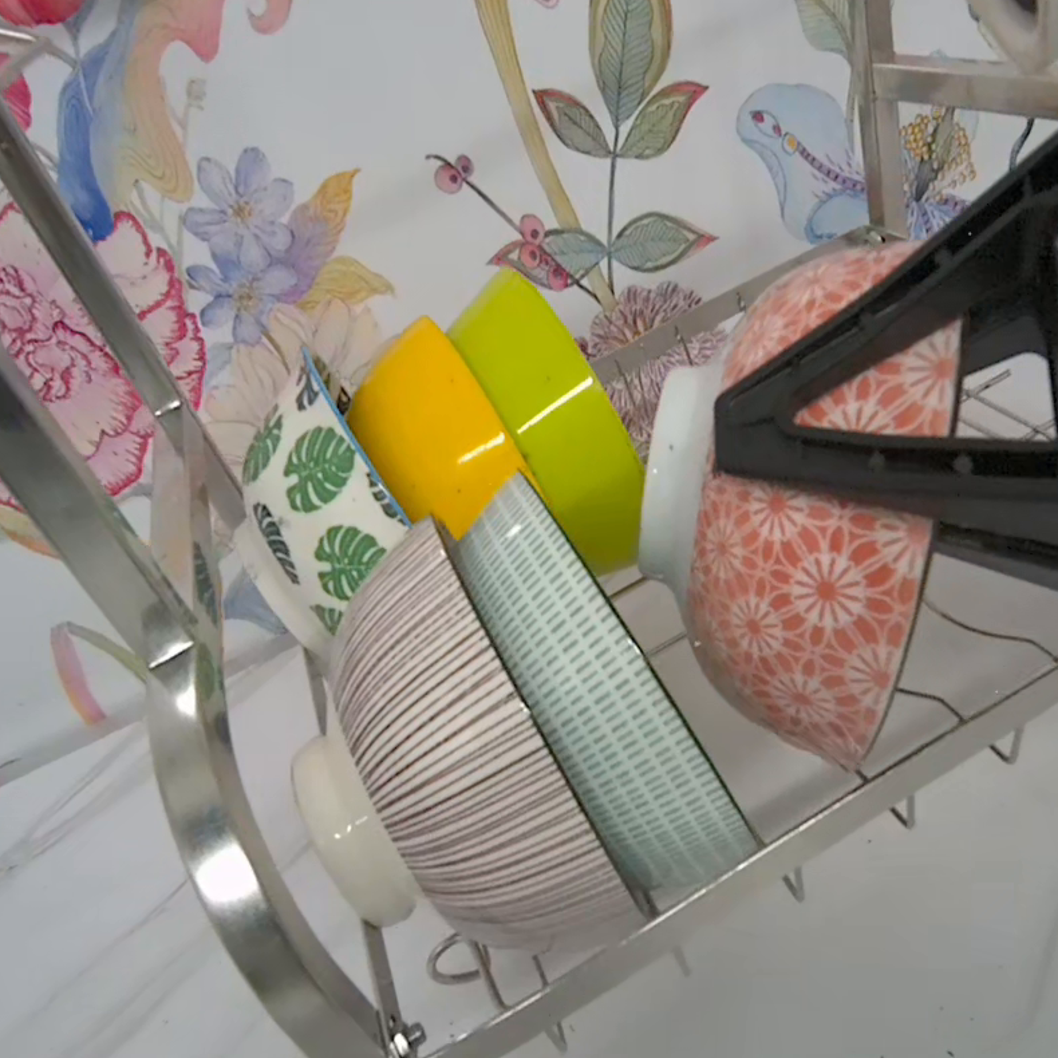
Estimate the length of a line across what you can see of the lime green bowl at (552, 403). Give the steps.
Actual size ≈ 3.2 cm
Opposite edges: (517, 444), (606, 394)
Size in the image = √((606 - 517)² + (444 - 394)²) = 102 px
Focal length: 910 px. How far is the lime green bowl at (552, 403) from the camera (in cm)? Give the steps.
Distance from the camera = focal length × actual size / size in the image = 910 × 3.2 / 102 = 28.5 cm
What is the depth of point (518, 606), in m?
0.195
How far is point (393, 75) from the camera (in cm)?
41.4
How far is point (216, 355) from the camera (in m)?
0.449
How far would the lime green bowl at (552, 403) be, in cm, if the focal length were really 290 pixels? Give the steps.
Distance from the camera = focal length × actual size / size in the image = 290 × 3.2 / 102 = 9.1 cm
